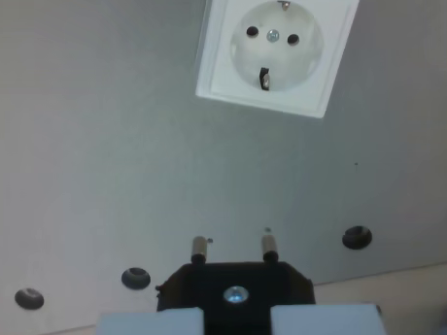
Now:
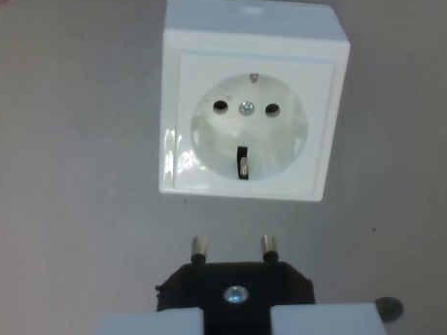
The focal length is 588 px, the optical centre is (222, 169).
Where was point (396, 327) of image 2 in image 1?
[365, 255]
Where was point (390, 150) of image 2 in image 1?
[378, 96]
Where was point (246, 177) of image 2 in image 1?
[267, 89]
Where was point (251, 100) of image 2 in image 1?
[277, 29]
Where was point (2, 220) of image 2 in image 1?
[47, 120]
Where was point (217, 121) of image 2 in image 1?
[247, 44]
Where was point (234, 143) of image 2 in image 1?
[259, 64]
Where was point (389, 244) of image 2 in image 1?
[367, 179]
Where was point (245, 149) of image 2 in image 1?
[267, 70]
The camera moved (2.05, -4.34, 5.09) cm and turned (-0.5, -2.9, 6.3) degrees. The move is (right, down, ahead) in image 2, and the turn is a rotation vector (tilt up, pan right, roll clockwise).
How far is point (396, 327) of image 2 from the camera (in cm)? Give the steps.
Same point in image 1: (365, 255)
Lens distortion: small
Corrected for the turn = (365, 255) rotated by (0.5, 2.9, -6.3) degrees = (405, 233)
Disparity in y = 233 - 327 = -94 px
Pixels from centre = 233 - 169 = 64 px
Depth = (focal length * move down - pixels from centre * move ahead) / disparity = (588 * (-4.34) - 64 * 5.09) / (-94) = (-2551.92 - 325.76) / (-94) = -2877.68 / (-94) = 30.6 cm
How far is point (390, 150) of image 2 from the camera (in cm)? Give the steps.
Same point in image 1: (378, 96)
Lens distortion: small
Corrected for the turn = (378, 96) rotated by (0.5, 2.9, -6.3) degrees = (401, 71)
Disparity in y = 71 - 150 = -79 px
Pixels from centre = 71 - 169 = -98 px
Depth = (focal length * move down - pixels from centre * move ahead) / disparity = (588 * (-4.34) - (-98) * 5.09) / (-79) = (-2551.92 - (-498.82)) / (-79) = -2053.1 / (-79) = 26.0 cm
